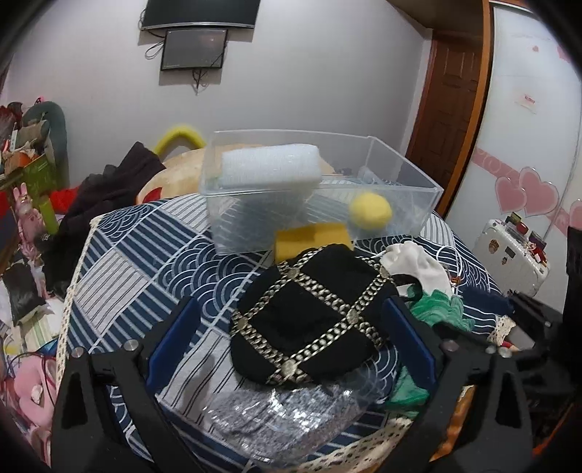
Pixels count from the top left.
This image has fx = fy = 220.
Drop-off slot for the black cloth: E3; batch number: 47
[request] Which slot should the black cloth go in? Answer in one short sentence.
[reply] The black cloth should go in slot E3.
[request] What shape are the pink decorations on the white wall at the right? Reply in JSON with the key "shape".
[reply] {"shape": "heart"}
[request] How far off is the yellow sponge located at (312, 236) from whoever took this picture (m)? A rough figure will do.
[reply] 0.19 m.
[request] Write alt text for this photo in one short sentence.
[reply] A clear plastic bin and several soft items sit on a patterned cloth in a cluttered room.
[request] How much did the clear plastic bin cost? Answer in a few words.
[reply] Can't tell from the photo.
[request] How much distance separates the camera from point (424, 189) (m)? A rough figure will do.
[reply] 0.21 m.
